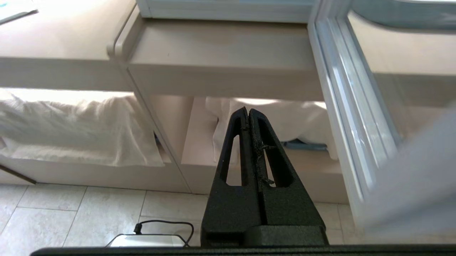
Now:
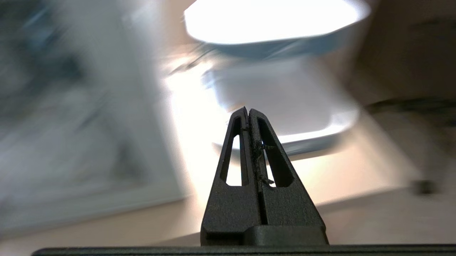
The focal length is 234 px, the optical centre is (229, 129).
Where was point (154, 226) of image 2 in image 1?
[293, 56]
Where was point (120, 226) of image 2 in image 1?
[258, 49]
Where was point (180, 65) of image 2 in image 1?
out of view
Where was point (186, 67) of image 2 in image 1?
out of view
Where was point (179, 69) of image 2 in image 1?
out of view
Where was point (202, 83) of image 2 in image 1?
out of view
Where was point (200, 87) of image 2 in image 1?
out of view
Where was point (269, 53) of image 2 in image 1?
out of view
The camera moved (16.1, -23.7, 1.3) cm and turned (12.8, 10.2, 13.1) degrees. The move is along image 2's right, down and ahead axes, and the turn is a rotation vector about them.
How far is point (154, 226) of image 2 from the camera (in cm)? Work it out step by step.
In image 1: (293, 56)
Lens distortion: small
Corrected for the turn = (293, 56) rotated by (-12.8, -10.2, -13.1) degrees = (237, 104)
Parallax in y = 104 − 226 = -122 px
Pixels from centre = 104 − 129 = -25 px
Depth = (focal length × move down − pixels from centre × move ahead) / parallax = (234 × (-23.7) − (-25) × 1.3) / (-122) = (-5545.8 − (-32.5)) / (-122) = -5513.3 / (-122) = 45.2 cm
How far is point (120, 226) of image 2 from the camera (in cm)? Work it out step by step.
In image 1: (258, 49)
Lens distortion: small
Corrected for the turn = (258, 49) rotated by (-12.8, -10.2, -13.1) degrees = (204, 104)
Parallax in y = 104 − 226 = -122 px
Pixels from centre = 104 − 129 = -25 px
Depth = (focal length × move down − pixels from centre × move ahead) / parallax = (234 × (-23.7) − (-25) × 1.3) / (-122) = (-5545.8 − (-32.5)) / (-122) = -5513.3 / (-122) = 45.2 cm
